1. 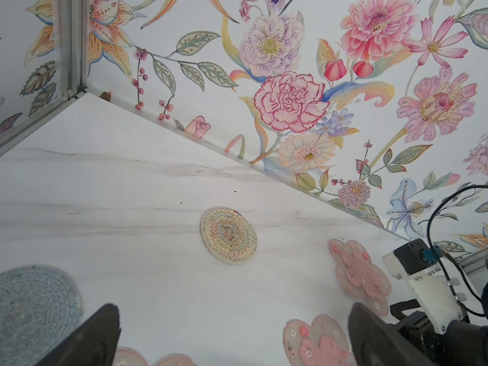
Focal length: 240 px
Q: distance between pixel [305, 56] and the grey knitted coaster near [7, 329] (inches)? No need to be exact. 22
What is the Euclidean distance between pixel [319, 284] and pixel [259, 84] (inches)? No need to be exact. 15
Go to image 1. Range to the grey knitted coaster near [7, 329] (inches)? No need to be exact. 9
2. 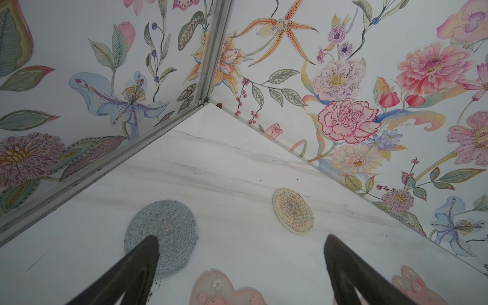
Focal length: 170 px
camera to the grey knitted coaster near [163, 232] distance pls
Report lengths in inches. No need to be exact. 11
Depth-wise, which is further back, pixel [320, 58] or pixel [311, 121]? pixel [311, 121]
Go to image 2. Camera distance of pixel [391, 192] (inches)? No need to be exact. 22
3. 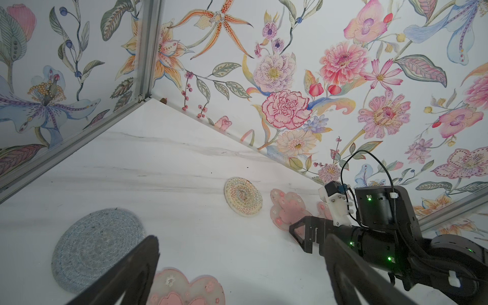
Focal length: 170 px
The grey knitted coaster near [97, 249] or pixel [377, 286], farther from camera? grey knitted coaster near [97, 249]
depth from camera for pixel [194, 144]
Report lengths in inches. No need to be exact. 19
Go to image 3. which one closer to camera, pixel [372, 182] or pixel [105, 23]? pixel [105, 23]
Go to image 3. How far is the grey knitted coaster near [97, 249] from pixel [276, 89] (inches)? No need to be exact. 21
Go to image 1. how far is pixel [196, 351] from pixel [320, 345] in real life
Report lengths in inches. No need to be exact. 8
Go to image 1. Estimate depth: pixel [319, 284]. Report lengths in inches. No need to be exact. 17
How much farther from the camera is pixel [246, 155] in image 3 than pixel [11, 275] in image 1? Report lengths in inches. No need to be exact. 12
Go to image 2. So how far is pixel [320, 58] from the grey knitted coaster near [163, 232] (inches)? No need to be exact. 20
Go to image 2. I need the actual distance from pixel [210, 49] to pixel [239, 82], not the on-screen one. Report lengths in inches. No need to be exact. 5
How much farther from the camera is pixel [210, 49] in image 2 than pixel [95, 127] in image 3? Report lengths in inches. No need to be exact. 3
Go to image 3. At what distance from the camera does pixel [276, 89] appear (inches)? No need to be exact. 21
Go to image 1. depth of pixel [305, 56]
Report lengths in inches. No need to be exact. 19
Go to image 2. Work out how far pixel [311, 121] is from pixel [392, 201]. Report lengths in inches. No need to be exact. 15
